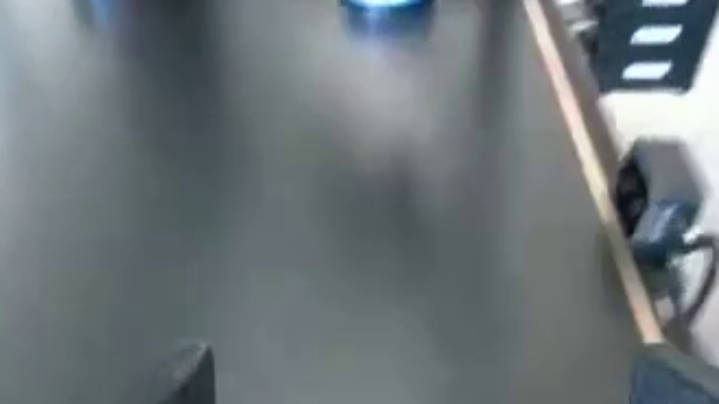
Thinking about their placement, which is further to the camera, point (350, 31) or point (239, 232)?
point (350, 31)

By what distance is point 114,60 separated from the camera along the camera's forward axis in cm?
54.5

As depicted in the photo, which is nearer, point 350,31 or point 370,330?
point 370,330

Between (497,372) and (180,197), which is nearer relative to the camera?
(497,372)

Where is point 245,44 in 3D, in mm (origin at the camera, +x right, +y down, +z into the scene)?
(-88, -121, 558)

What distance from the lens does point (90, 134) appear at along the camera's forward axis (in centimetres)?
47.7

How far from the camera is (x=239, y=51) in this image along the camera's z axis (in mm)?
550

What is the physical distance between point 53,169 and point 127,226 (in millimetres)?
80

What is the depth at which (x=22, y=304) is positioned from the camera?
1.202 ft

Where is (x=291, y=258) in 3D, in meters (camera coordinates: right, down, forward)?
(-0.037, 0.031, 0.387)

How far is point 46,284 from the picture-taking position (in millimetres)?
375

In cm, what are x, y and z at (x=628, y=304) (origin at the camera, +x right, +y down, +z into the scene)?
(13.7, 5.3, 35.8)

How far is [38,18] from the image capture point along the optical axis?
1.958ft

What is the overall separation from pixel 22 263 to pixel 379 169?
212 millimetres

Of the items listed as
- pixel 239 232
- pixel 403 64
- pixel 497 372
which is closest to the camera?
pixel 497 372

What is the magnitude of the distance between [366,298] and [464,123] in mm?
165

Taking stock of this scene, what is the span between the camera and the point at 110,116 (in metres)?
0.492

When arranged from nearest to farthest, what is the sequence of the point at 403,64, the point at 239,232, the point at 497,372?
the point at 497,372, the point at 239,232, the point at 403,64

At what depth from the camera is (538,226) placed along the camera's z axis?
1.320ft

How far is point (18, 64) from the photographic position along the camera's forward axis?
545 millimetres

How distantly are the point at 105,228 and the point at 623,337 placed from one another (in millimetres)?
288

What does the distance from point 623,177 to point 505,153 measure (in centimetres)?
8.4

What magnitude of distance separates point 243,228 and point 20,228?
0.428 ft
